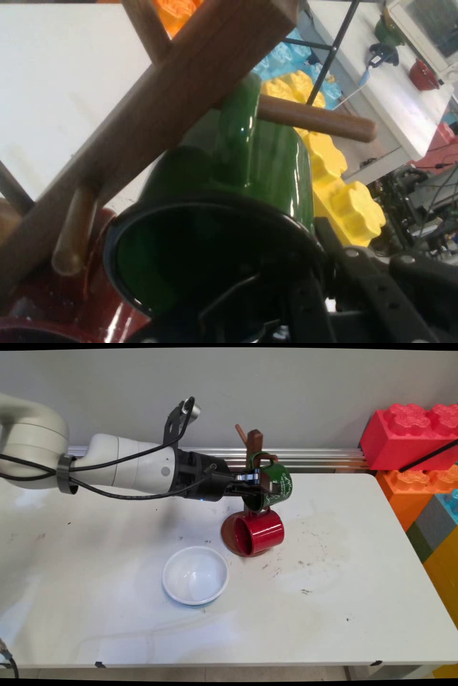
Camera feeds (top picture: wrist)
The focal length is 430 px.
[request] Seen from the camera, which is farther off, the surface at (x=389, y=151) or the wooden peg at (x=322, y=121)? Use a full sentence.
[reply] Of the surface at (x=389, y=151) and the wooden peg at (x=322, y=121), the one sitting further away is the surface at (x=389, y=151).
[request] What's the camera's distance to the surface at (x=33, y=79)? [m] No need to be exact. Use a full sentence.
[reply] Looking through the camera, the surface at (x=33, y=79) is about 0.43 m away.
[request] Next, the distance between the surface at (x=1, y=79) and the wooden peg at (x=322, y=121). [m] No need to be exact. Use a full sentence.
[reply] Going straight from the surface at (x=1, y=79) to the wooden peg at (x=322, y=121) covers 0.35 m.
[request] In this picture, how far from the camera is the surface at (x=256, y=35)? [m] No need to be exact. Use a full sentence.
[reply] From the lens, the surface at (x=256, y=35) is about 0.14 m away.
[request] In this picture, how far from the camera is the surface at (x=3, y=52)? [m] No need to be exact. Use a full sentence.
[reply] Along the camera's viewing axis, the surface at (x=3, y=52) is 0.43 m out.
